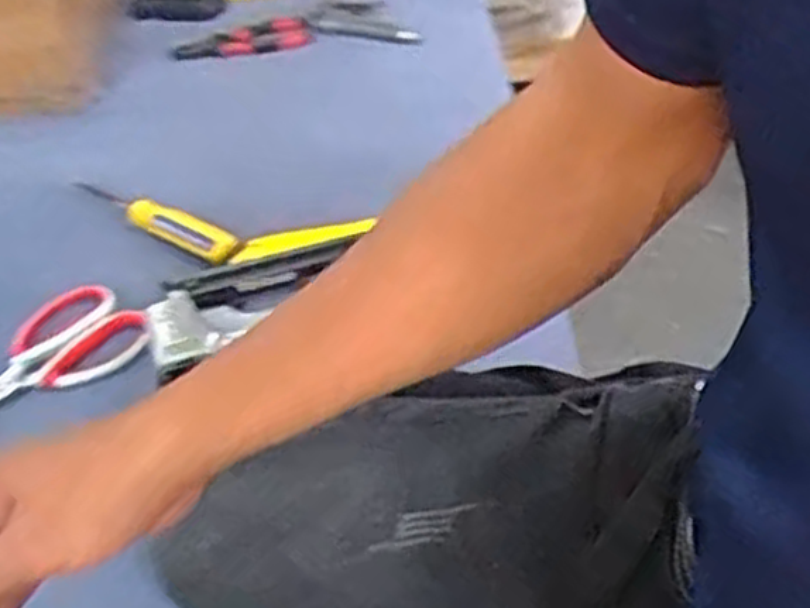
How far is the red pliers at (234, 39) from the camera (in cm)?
112.1
